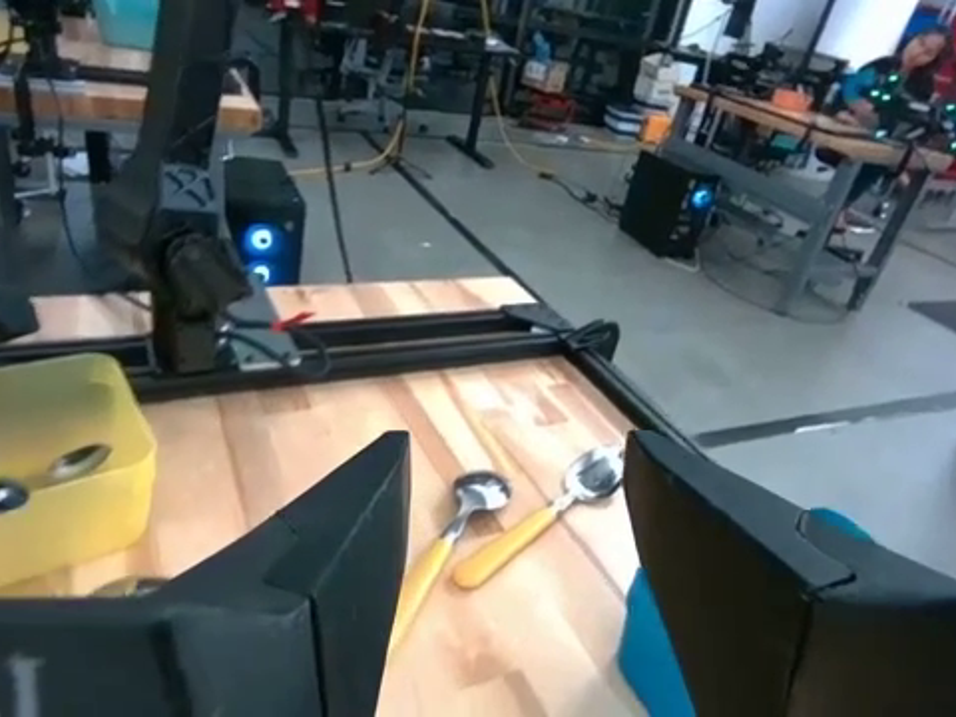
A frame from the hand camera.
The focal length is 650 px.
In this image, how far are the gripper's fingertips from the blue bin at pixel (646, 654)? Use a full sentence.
The distance separating the blue bin at pixel (646, 654) from the fingertips is 293 mm.
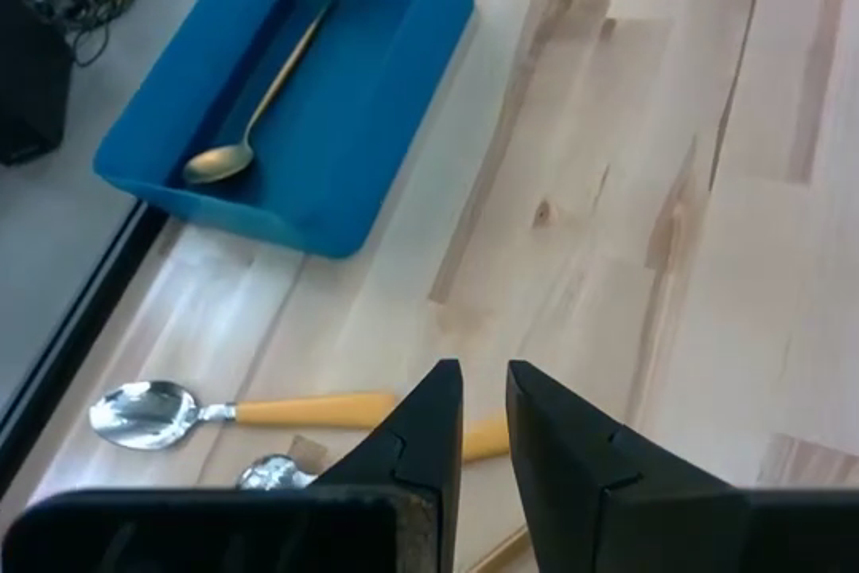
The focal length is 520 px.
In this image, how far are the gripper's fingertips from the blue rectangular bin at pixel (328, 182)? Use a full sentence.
The distance separating the blue rectangular bin from the fingertips is 192 mm.
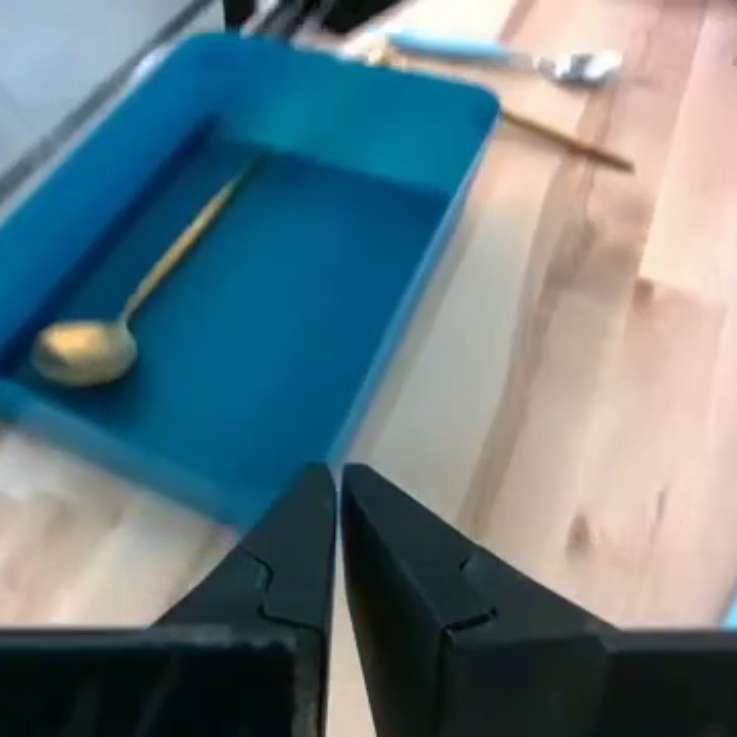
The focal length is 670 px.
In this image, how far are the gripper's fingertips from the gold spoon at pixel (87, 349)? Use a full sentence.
The distance separating the gold spoon at pixel (87, 349) from the fingertips is 225 mm.
